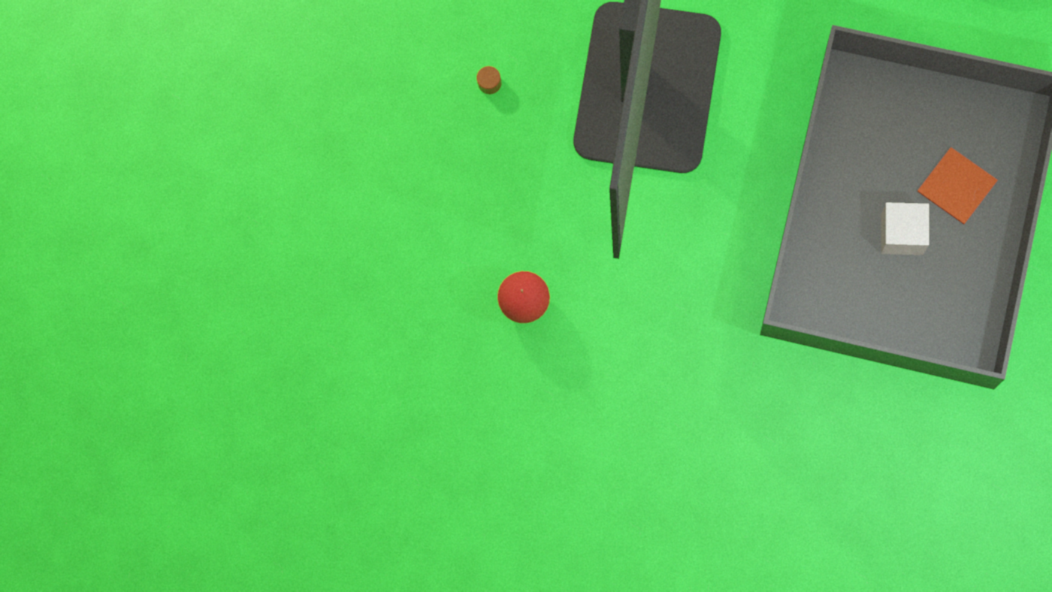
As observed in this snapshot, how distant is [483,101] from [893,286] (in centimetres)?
58.5

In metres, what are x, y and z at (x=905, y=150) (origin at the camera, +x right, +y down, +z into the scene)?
(0.490, -0.188, 2.491)

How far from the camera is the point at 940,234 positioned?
97.03 inches

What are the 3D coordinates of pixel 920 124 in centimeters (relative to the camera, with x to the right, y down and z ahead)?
(51.1, -22.2, 249.8)

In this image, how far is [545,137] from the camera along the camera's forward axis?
99.47 inches

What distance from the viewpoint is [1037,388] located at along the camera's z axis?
2.418m

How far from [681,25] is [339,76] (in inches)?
18.01

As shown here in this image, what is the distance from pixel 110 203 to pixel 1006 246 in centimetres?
116.3

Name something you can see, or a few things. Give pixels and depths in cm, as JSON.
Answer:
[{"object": "monitor", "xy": [665, 97], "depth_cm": 251.8}, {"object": "cylinder", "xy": [488, 80], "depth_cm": 252.2}]

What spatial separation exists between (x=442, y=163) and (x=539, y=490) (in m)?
0.448

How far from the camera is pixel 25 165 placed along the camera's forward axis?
100.75 inches

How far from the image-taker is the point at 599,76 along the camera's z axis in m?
2.530

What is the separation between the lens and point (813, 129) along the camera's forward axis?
250.5 cm

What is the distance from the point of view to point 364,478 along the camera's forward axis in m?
2.441

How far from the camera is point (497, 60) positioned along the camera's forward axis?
8.377 ft
